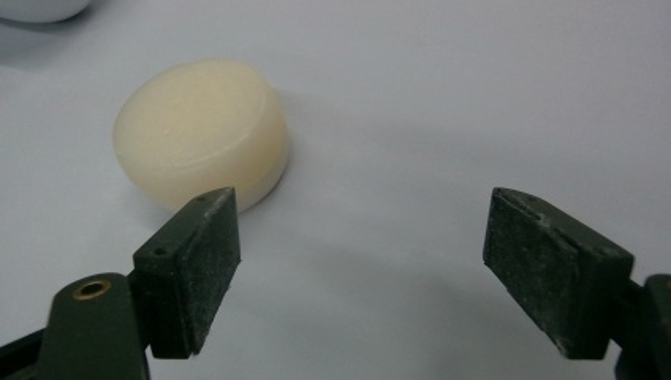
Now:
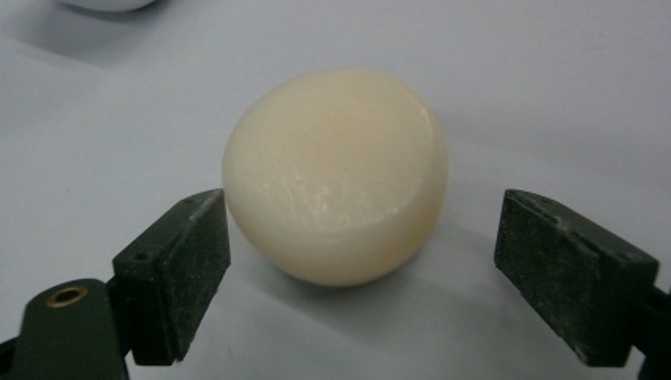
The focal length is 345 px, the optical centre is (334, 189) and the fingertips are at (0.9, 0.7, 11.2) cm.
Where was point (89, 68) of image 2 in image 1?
[16, 72]
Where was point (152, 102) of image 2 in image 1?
[73, 98]
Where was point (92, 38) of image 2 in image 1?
[20, 47]
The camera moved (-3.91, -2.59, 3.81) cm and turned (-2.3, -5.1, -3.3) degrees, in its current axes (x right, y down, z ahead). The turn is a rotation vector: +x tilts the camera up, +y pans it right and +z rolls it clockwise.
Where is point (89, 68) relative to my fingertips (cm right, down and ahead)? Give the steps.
Match in image 1: (16, 72)
Lens distortion: small
With the camera's turn undone = (16, 72) rotated by (2.3, 5.1, 3.3) degrees = (72, 49)
Shift in y = 49 - 68 = -19 px
Pixels from centre = 49 - 189 = -140 px
Depth = (focal length × move down - pixels from centre × move ahead) / shift = (345 × (-2.59) - (-140) × 3.81) / (-19) = (-893.55 - (-533.4)) / (-19) = -360.15 / (-19) = 19.0 cm
Right of the camera ≈ -13.7 cm
Down from the camera ≈ -6.7 cm
From the fingertips = (right, down, depth) - fingertips = (-13.7, -6.7, 19.0) - (0.9, 0.7, 11.2) = (-14.6, -7.4, 7.8) cm
Would closing now pinch that exact spot? no
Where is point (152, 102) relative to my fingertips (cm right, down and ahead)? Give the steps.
Match in image 1: (73, 98)
Lens distortion: small
With the camera's turn undone = (73, 98) rotated by (2.3, 5.1, 3.3) degrees = (121, 76)
Shift in x = 121 - 152 = -31 px
Pixels from centre = 121 - 334 = -213 px
Depth = (focal length × move right - pixels from centre × move ahead) / shift = (345 × (-3.91) - (-213) × 3.81) / (-31) = (-1348.95 - (-811.53)) / (-31) = -537.42 / (-31) = 17.3 cm
Right of the camera = (x - centre x) × depth / focal length = (152 - 334) × 17.3 / 345 = -9.1 cm
Down from the camera = (y - centre y) × depth / focal length = (102 - 189) × 17.3 / 345 = -4.4 cm
From the fingertips = (right, down, depth) - fingertips = (-9.1, -4.4, 17.3) - (0.9, 0.7, 11.2) = (-10.0, -5.1, 6.1) cm
Would closing now pinch that exact spot? no
